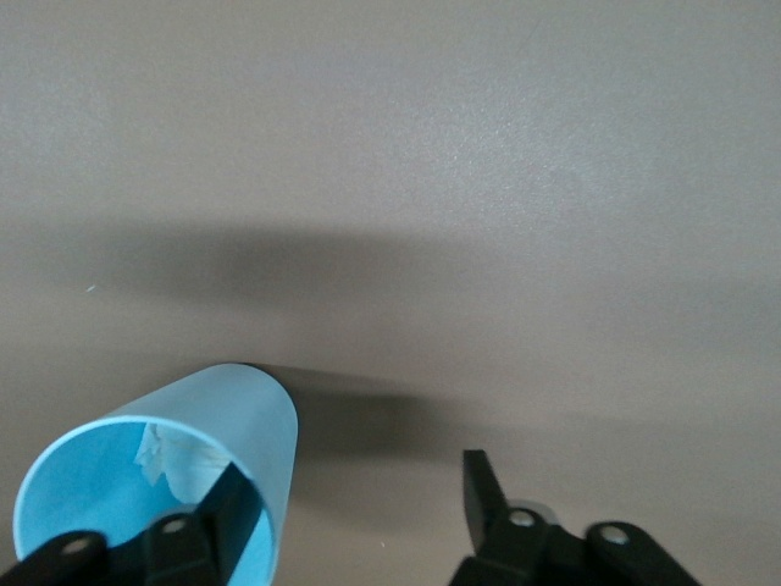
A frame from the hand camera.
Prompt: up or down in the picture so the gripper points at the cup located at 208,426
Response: That's a move up.

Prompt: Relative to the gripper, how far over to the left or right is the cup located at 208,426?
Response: Close to 0.046 meters to the left.

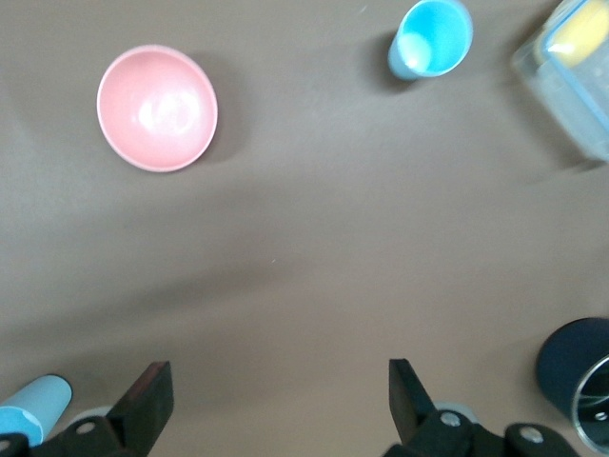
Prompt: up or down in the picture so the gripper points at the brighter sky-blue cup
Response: That's a move up.

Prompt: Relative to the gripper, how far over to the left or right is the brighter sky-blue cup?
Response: Close to 0.164 meters to the right.

